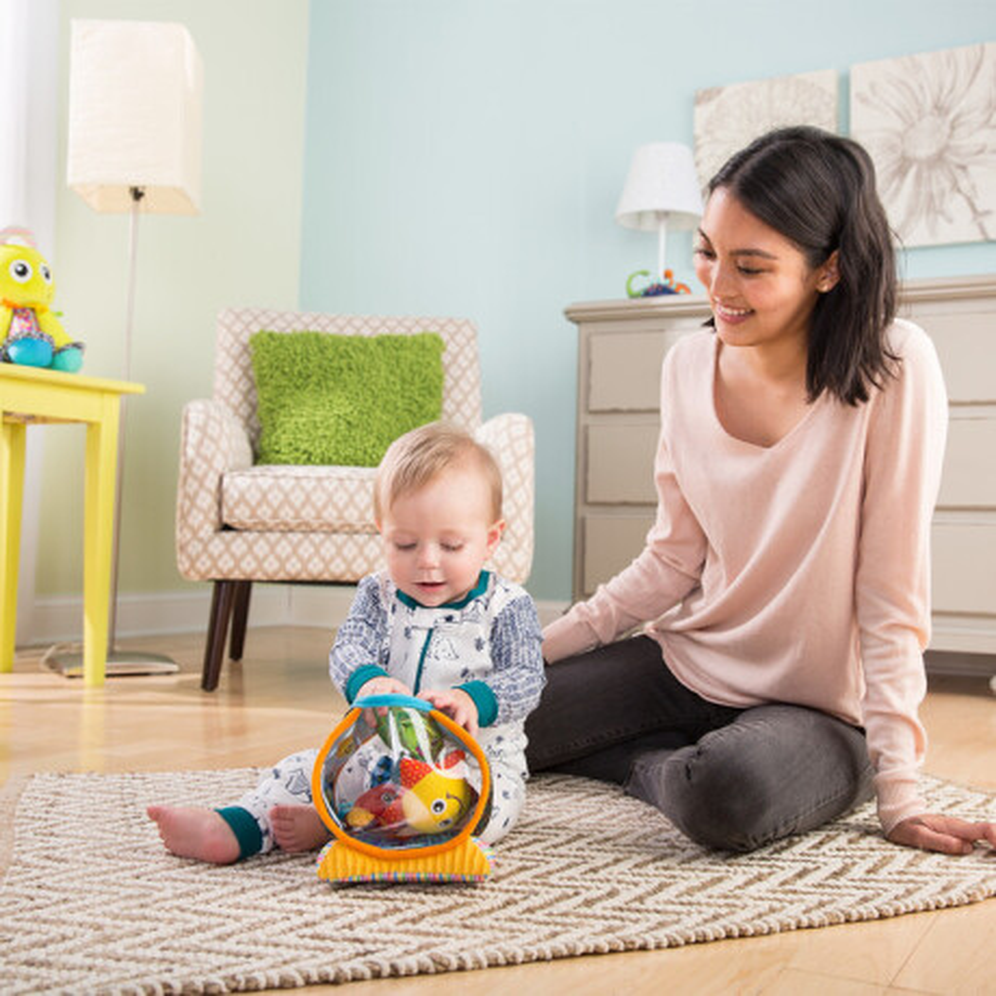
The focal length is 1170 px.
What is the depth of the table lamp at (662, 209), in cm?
330.1
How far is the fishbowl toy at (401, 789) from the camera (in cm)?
105.7
